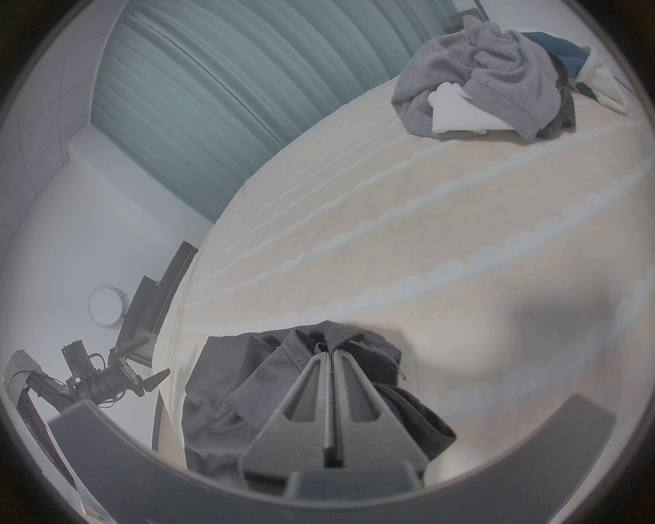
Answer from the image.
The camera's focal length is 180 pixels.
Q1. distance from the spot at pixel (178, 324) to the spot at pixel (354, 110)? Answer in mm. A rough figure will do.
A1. 990

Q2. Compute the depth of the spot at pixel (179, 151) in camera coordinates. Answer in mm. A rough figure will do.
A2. 1331

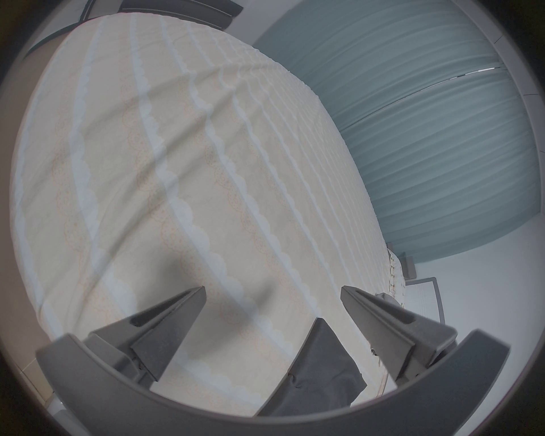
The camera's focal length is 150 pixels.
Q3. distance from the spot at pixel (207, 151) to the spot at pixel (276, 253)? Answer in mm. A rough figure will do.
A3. 149

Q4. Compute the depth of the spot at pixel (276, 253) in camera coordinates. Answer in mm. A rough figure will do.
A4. 185

